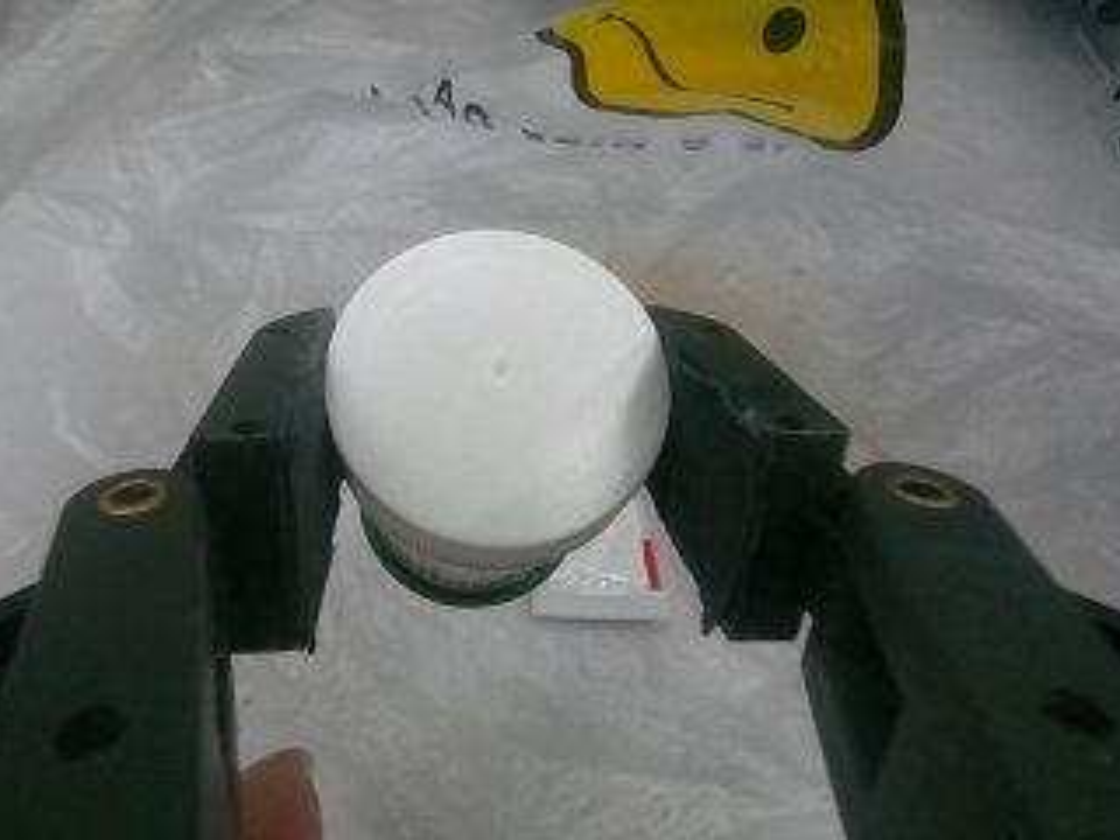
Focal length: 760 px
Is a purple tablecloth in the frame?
No.
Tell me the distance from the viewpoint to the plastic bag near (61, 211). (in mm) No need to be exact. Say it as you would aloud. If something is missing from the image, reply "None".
Two hundred ninety-one millimetres.
